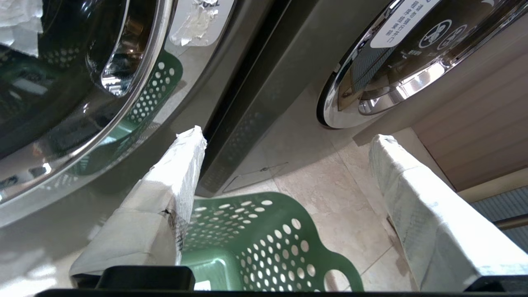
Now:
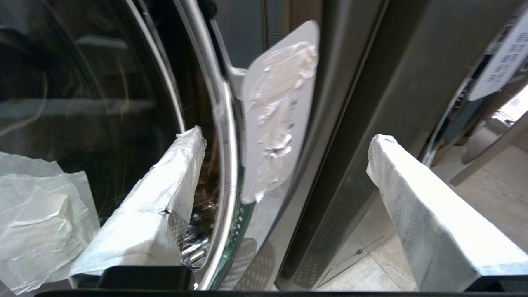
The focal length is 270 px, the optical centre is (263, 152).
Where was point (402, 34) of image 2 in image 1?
out of view
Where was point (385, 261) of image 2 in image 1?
[284, 187]
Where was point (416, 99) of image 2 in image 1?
[329, 35]
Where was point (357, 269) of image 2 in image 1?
[260, 188]
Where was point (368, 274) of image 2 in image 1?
hidden
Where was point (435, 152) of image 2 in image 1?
[336, 93]
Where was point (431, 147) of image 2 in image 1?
[333, 87]
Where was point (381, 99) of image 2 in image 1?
[303, 25]
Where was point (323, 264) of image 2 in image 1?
[231, 169]
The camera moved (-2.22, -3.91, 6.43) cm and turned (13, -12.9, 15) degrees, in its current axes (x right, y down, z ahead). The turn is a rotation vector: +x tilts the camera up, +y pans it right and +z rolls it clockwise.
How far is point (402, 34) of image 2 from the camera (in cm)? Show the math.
Match in image 1: out of view, so can't triangulate
Depth by eye ~ 19.4 cm
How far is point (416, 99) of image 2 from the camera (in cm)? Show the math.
Match in image 1: (329, 35)
Lens distortion: small
Without the rotation = (329, 35) rotated by (-13, 12.9, -15) degrees = (364, 76)
Shift in x = 364 - 416 = -52 px
Pixels from centre = 364 - 263 = 101 px
Depth = (focal length * move right - pixels from centre * move ahead) / shift = (270 * (-2.22) - 101 * 6.43) / (-52) = (-599.4 - 649.43) / (-52) = -1248.83 / (-52) = 24.0 cm
